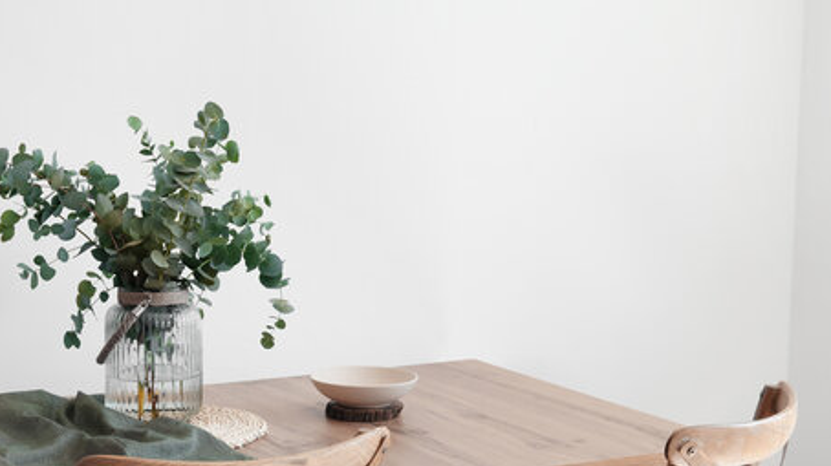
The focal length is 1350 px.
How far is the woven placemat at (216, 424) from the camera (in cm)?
222.9
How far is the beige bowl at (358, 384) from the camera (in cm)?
234.4
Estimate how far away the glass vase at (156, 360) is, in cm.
220.5
